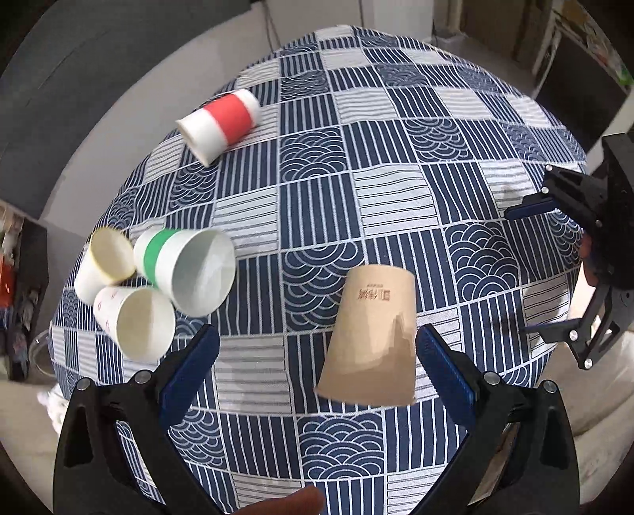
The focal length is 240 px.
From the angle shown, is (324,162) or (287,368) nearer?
(287,368)

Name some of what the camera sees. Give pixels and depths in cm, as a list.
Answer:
- yellow-rimmed cup [105, 266]: 19.3 cm
- red-banded white cup [220, 120]: 22.2 cm
- heart-printed cup [134, 323]: 17.8 cm
- blue patterned tablecloth [396, 198]: 21.8 cm
- green-banded cup [185, 272]: 21.9 cm
- brown paper cup [372, 337]: 13.3 cm

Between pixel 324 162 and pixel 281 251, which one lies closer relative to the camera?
pixel 281 251

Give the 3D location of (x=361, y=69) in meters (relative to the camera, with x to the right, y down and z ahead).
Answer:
(0.071, -0.294, 0.291)

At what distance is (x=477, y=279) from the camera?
0.18 m

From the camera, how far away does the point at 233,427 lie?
0.18m

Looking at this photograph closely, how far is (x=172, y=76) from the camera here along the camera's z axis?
0.58 meters

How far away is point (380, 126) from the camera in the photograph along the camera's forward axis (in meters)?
0.25

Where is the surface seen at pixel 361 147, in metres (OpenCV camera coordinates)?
(0.050, -0.118, 0.240)

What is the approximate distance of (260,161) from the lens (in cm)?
25.7

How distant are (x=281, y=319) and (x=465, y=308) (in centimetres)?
16.0

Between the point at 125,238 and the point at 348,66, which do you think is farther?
the point at 348,66

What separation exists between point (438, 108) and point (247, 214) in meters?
0.28

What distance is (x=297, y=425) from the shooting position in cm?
17.2

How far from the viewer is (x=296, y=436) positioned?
0.553ft

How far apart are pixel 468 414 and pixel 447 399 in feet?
0.06

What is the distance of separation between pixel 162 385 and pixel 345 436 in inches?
6.51

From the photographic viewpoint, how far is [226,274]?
21.7 centimetres
